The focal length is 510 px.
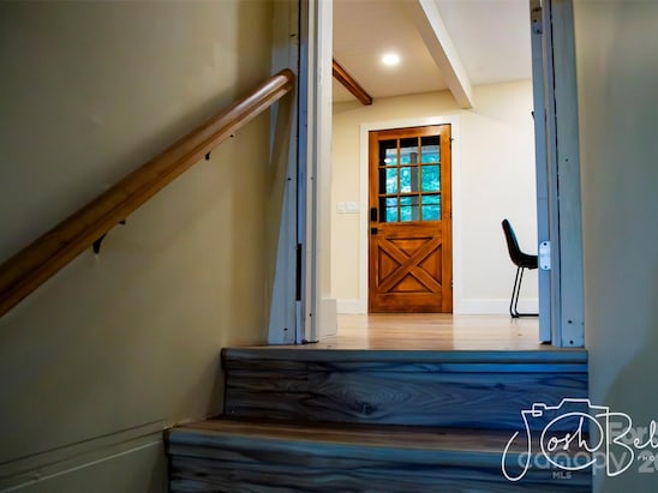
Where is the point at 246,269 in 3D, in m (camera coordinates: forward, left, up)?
(1.66, 0.27, -0.07)

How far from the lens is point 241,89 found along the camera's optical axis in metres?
1.65

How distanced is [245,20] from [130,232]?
90 centimetres

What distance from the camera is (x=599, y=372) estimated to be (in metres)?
1.04

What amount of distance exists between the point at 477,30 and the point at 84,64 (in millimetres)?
4047

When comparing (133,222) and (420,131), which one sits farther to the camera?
(420,131)

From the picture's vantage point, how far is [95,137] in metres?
1.08

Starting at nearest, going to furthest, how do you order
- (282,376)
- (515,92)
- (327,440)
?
(327,440) → (282,376) → (515,92)

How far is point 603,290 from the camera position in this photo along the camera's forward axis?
3.41 ft

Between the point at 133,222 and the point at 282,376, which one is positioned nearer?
the point at 133,222

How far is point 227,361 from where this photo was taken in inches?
59.5

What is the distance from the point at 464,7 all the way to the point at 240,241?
10.7 feet

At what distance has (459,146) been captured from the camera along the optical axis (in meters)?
5.66

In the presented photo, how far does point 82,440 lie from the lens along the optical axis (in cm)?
103

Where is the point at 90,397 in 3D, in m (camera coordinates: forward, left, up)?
(1.05, 0.49, -0.31)

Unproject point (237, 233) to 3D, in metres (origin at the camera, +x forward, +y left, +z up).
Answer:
(1.60, 0.29, 0.04)

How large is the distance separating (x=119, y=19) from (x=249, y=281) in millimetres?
830

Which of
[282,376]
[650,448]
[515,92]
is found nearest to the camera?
[650,448]

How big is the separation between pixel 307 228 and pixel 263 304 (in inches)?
11.8

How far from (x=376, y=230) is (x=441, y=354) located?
4.67 m

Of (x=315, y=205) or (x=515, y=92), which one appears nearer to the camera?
(x=315, y=205)

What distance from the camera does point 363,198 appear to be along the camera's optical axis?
19.7 ft

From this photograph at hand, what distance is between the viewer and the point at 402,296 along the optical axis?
580 centimetres
